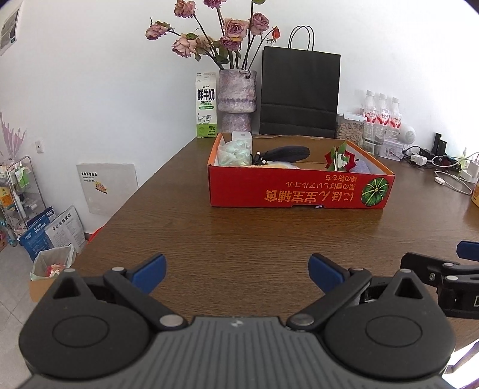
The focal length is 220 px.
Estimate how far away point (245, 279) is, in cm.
23.8
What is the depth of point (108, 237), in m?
0.292
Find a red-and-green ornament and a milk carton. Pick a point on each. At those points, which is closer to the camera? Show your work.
Red-and-green ornament: at (339, 157), depth ~ 38.9 cm
Milk carton: at (206, 104), depth ~ 71.9 cm
Comparison: 38.9 < 71.9
Closer: red-and-green ornament
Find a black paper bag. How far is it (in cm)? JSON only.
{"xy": [299, 95], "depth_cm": 65.3}
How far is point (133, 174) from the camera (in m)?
1.008
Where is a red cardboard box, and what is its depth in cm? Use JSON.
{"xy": [299, 191], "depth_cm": 34.6}
